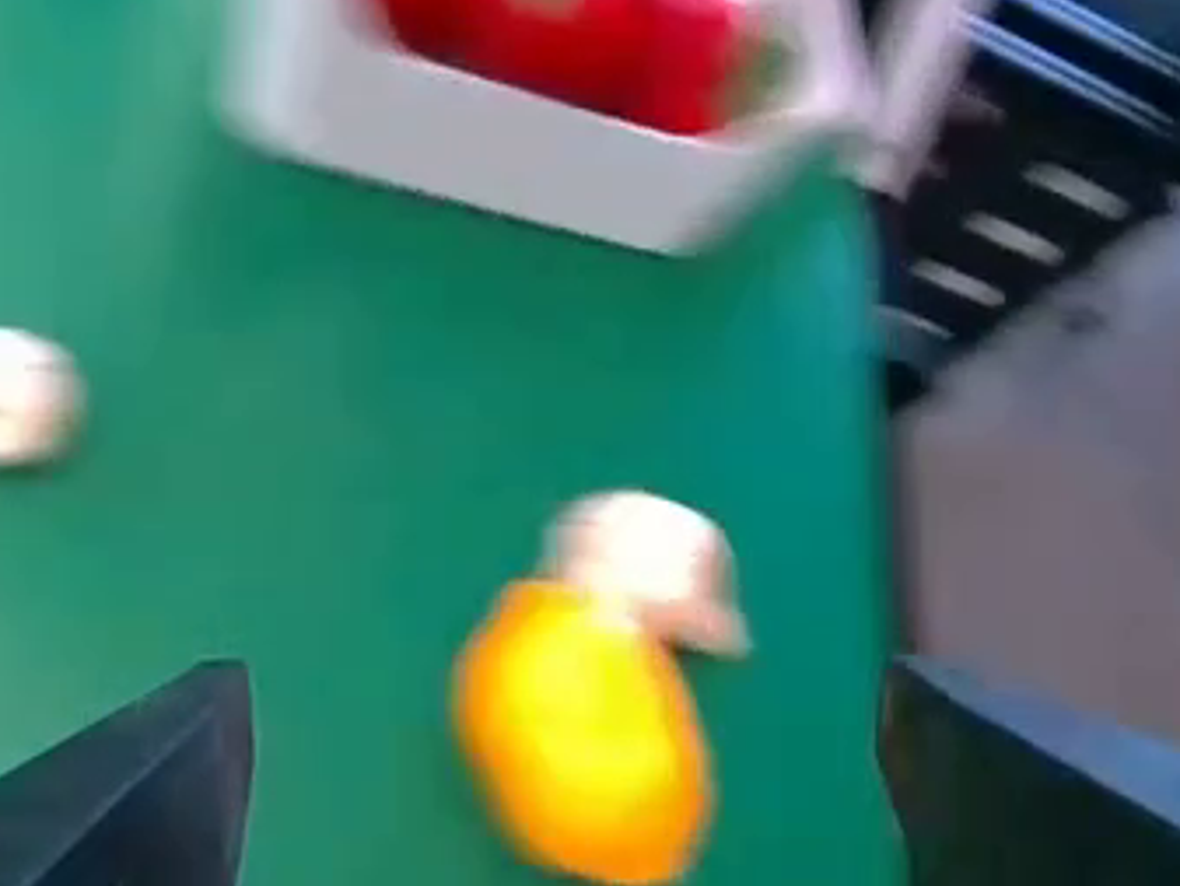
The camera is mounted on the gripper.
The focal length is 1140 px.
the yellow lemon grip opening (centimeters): 6.0
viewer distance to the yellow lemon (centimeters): 27.8
